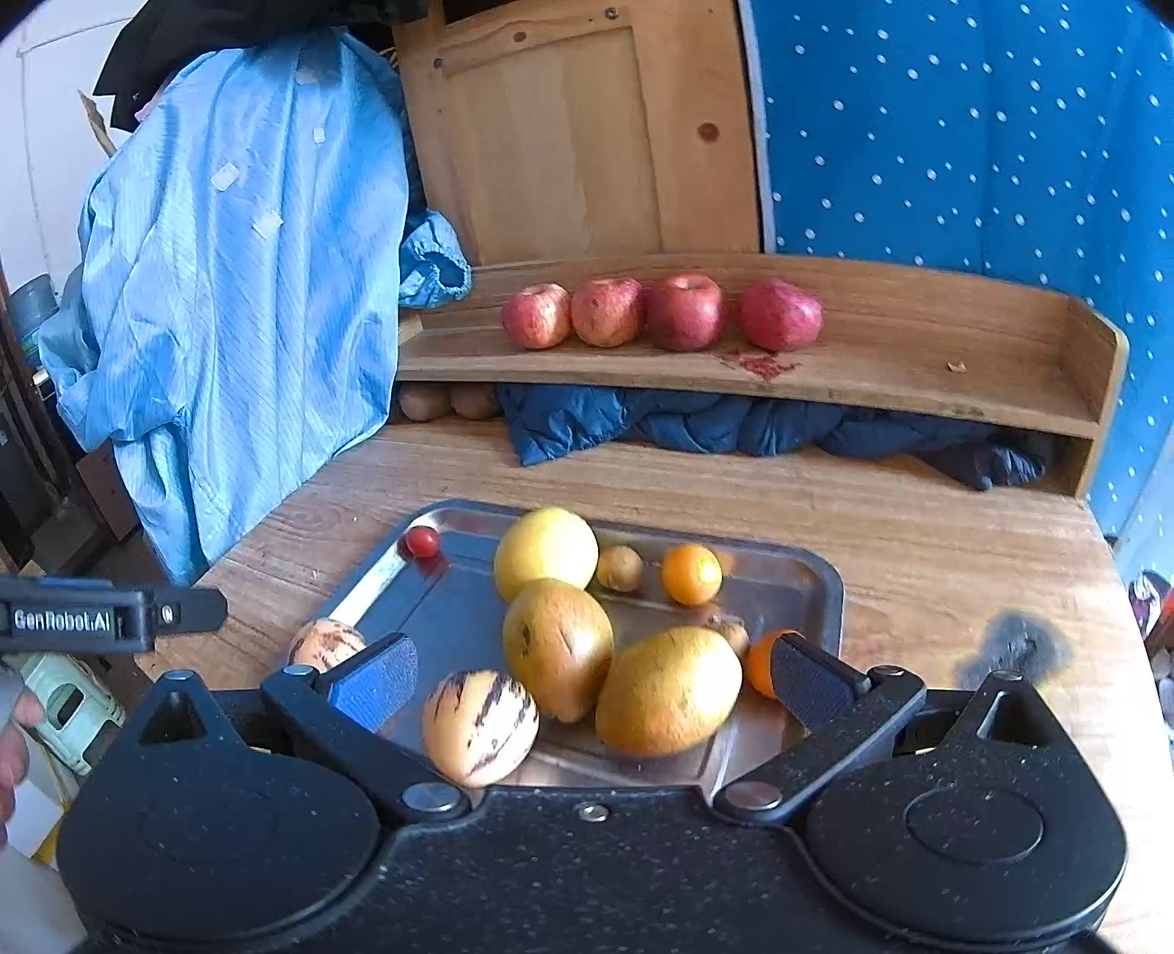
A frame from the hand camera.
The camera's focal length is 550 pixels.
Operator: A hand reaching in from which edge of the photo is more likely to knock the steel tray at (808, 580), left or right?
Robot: Right
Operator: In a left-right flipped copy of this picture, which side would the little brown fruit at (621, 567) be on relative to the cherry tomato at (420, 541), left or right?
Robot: Left
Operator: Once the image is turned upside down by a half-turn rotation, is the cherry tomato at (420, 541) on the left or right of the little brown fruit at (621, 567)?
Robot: Right
